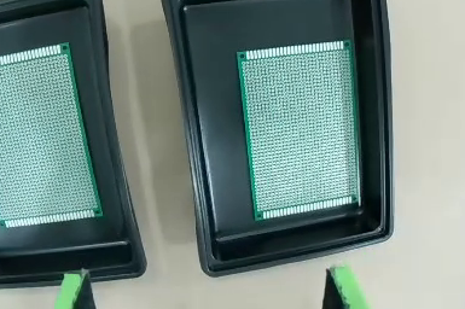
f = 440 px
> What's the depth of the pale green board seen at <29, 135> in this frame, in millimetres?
About 272 mm.
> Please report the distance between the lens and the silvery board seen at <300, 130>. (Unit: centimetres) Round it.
I'd say 30 cm.
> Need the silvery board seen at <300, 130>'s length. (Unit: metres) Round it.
Estimated 0.12 m.
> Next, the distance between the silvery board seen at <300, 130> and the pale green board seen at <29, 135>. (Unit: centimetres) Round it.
That's roughly 18 cm.
